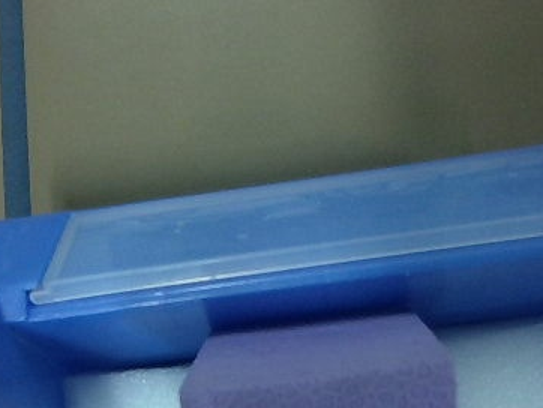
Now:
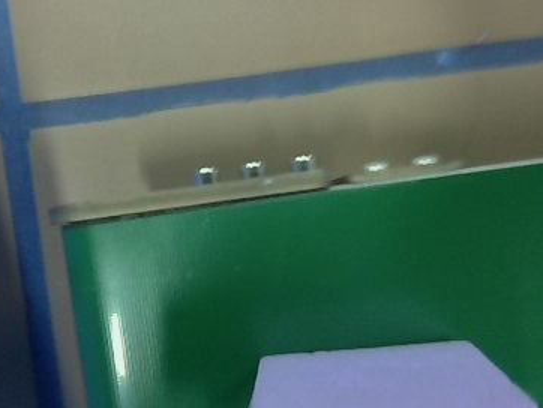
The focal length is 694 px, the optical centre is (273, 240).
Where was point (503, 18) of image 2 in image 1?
out of view
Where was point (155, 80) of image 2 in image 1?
out of view
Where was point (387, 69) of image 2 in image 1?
out of view
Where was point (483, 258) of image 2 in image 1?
out of view
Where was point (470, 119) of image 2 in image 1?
out of view
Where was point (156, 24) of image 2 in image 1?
out of view
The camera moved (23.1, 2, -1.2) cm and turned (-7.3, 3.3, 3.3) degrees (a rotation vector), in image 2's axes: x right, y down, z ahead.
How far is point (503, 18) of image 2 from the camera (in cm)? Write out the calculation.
Same point in image 1: out of view, so can't triangulate
Estimated depth ≈ 25.8 cm
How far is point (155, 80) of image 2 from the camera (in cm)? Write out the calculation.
Same point in image 1: out of view, so can't triangulate
Estimated depth ≈ 26.2 cm
